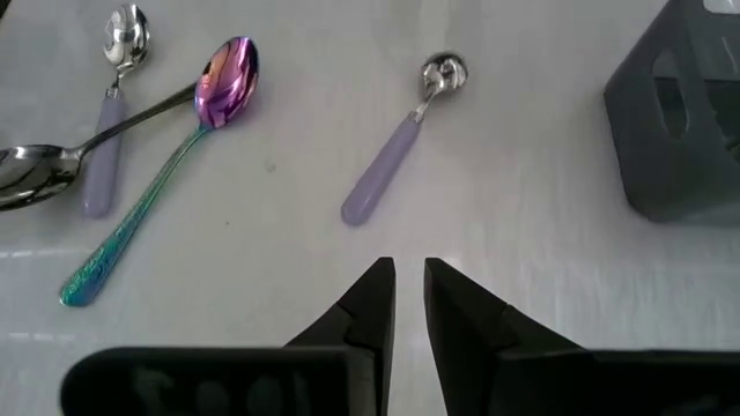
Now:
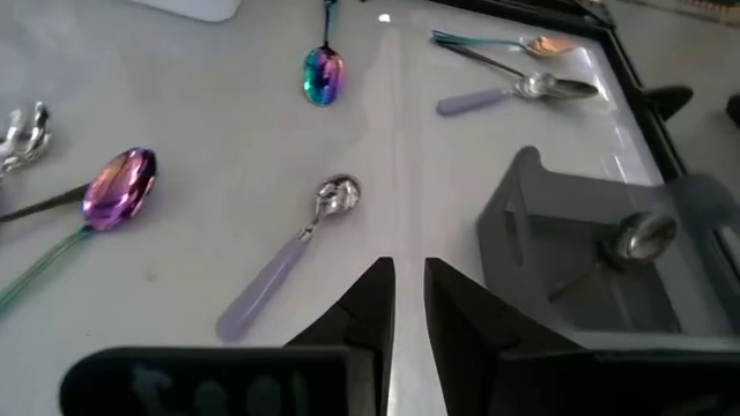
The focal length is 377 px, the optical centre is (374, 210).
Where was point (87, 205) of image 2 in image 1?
[199, 101]
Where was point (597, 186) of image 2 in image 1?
out of view
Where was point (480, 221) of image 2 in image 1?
[608, 90]
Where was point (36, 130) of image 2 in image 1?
[137, 27]
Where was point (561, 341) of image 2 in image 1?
on the gripper
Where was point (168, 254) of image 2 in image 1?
[282, 146]
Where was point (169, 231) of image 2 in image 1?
[279, 124]
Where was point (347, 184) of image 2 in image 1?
[451, 61]
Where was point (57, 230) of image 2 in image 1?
[177, 129]
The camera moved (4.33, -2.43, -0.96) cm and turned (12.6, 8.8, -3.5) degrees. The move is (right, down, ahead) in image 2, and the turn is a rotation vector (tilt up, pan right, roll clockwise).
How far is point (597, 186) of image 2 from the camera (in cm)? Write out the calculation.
Match in image 1: out of view, so can't triangulate
Depth ≈ 31.5 cm
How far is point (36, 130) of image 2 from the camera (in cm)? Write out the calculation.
Match in image 1: (137, 27)
Lens distortion: small
Corrected for the turn = (137, 27) rotated by (-12.6, -8.8, 3.5) degrees = (83, 91)
Disparity in x = 83 - 36 = 47 px
Pixels from centre = 83 - 374 = -291 px
Depth = (focal length · move right - pixels from centre · move ahead) / disparity = (377 · 4.33 - (-291) · (-0.96)) / 47 = (1632.41 - 279.36) / 47 = 1353.05 / 47 = 28.8 cm
